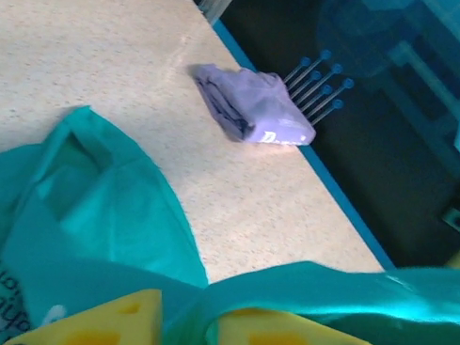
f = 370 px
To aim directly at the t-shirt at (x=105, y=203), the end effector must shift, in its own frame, down.
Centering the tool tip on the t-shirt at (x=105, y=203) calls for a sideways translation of 91mm left.
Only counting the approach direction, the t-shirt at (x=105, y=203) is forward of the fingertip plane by 283mm.
